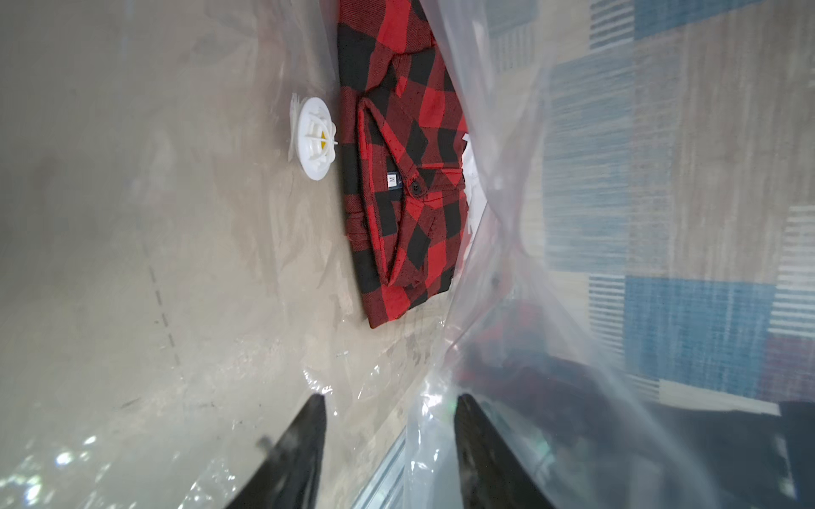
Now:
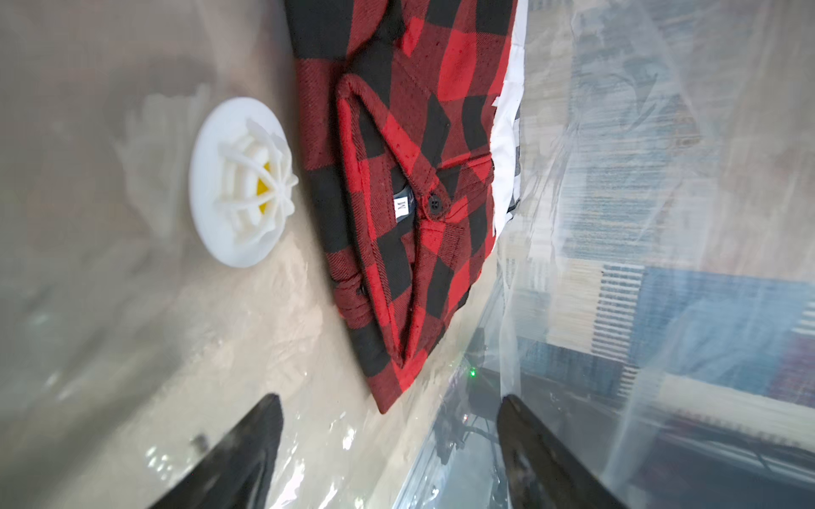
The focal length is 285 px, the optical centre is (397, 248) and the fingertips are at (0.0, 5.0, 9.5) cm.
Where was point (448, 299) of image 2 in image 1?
[426, 262]
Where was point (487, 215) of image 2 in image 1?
[461, 213]
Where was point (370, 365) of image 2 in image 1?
[365, 284]
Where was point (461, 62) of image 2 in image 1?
[434, 106]
